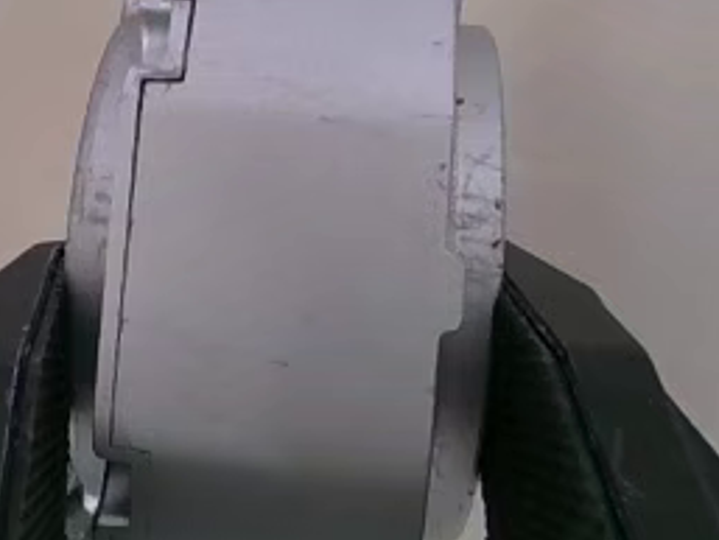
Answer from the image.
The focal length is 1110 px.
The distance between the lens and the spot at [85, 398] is 0.088 metres.
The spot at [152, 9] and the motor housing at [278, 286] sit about 0.024 metres from each other.
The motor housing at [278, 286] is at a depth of 0.083 metres.
